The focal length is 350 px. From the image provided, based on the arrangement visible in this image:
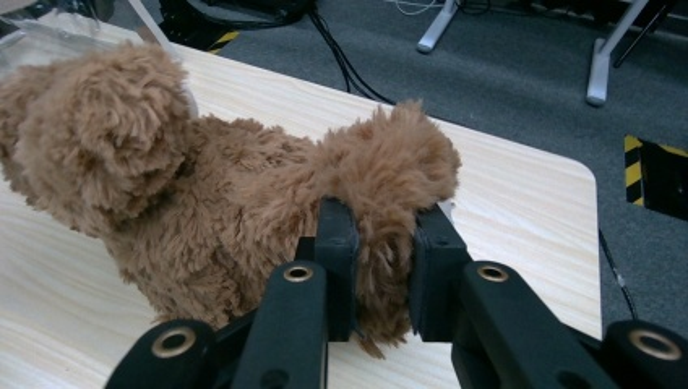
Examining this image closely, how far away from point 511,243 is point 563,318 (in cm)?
7.6

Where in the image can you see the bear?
[164,185]

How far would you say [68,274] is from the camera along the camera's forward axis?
0.996 feet

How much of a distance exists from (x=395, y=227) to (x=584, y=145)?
157.1cm

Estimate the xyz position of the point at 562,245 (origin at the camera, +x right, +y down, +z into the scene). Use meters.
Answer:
(0.214, 0.050, 0.342)

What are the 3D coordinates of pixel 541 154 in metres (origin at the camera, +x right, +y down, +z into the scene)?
(0.233, -0.046, 0.414)

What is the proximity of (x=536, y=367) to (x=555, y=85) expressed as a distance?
1843 mm

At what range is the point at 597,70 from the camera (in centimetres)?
158.9

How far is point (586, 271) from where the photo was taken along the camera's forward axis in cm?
32.8

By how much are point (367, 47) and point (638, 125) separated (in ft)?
3.910

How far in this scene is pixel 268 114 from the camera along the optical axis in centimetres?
43.3

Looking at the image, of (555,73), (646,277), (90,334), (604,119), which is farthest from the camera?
(555,73)

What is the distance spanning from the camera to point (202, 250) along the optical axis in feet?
0.552

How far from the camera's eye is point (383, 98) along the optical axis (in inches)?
56.97

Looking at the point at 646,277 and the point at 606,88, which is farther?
the point at 606,88

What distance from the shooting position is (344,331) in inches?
3.22

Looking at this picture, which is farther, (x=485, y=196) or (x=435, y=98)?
(x=435, y=98)

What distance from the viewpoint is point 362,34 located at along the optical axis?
5.659ft
